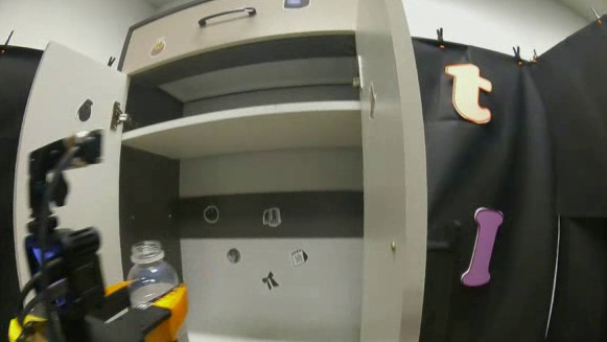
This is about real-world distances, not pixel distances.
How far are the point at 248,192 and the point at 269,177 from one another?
0.06 m

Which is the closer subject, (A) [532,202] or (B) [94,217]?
(B) [94,217]

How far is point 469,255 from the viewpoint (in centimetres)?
86.7

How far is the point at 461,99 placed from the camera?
952 millimetres

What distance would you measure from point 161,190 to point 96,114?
0.943 ft

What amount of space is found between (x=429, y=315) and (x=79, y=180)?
1016 mm

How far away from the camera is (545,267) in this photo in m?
0.81

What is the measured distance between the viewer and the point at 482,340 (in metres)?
0.80

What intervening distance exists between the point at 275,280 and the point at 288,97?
505mm

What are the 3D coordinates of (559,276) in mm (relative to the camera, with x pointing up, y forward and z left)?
(-315, 776, -921)

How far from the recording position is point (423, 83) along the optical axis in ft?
3.20

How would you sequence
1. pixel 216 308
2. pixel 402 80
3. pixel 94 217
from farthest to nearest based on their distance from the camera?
pixel 216 308 → pixel 94 217 → pixel 402 80

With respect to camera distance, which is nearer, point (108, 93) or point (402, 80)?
point (402, 80)

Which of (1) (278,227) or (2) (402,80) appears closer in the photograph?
(2) (402,80)

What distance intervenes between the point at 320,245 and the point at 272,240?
0.11 meters

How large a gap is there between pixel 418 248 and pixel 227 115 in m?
0.37

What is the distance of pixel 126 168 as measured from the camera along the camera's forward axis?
0.56m

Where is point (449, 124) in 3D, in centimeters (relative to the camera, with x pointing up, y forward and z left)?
(20.6, 94.2, -46.2)

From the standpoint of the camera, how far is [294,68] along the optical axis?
0.65 meters

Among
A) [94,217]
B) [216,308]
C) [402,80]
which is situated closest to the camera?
[402,80]

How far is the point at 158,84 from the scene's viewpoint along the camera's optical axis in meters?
0.64

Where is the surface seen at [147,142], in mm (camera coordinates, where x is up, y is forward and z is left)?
(85, 566, 298)

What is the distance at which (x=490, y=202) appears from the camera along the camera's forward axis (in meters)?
0.89
